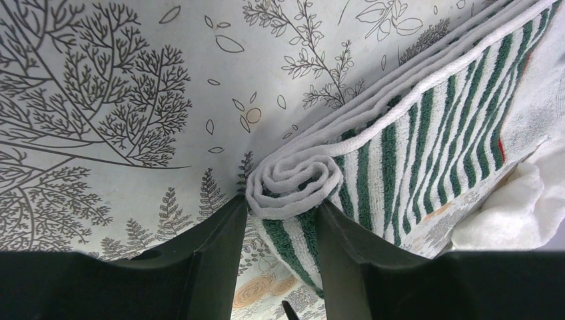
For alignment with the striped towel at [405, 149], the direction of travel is right.
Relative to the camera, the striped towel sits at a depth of 173 mm.
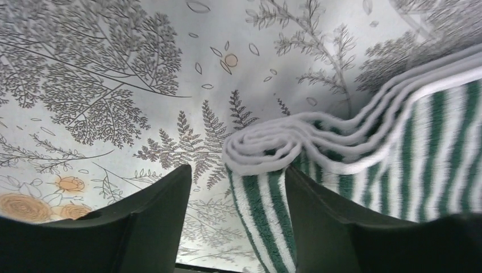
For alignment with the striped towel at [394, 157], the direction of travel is right.
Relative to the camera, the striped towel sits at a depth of 162 mm.
